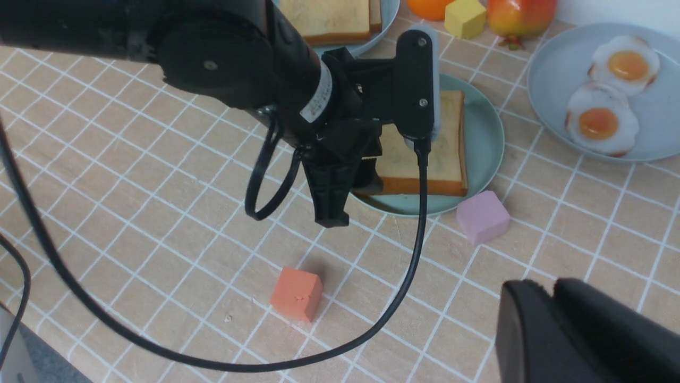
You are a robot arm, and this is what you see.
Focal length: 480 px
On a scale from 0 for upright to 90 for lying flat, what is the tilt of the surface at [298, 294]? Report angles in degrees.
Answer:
About 84 deg
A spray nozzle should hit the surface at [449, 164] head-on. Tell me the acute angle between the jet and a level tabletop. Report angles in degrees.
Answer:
About 86 deg
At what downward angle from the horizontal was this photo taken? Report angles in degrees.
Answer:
About 59 deg
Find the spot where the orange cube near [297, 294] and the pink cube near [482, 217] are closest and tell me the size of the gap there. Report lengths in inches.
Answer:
About 5.6 in
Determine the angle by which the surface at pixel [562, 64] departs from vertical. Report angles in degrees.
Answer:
About 80 deg
